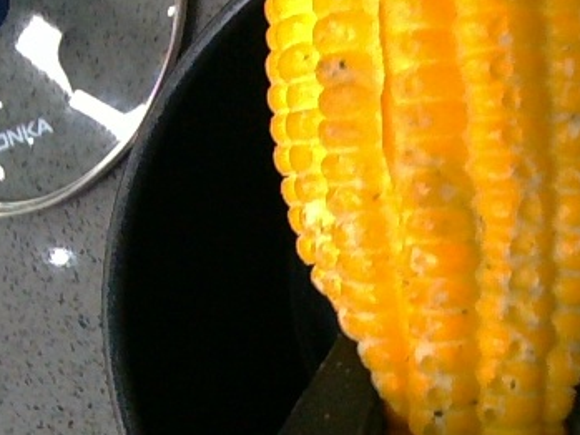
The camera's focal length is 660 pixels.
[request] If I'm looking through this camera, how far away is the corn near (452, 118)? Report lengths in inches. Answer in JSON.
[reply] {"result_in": 2.7}
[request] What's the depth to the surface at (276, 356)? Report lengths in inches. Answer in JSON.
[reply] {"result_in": 8.6}
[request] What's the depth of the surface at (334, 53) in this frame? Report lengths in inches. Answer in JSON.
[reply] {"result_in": 2.9}
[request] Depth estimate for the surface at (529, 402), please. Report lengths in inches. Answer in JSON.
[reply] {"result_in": 2.8}
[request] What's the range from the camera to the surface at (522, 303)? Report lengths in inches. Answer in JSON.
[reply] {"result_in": 2.8}
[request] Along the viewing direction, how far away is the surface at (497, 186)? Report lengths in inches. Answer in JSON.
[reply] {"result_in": 2.7}
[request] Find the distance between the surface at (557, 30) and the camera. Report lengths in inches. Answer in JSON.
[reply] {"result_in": 2.7}
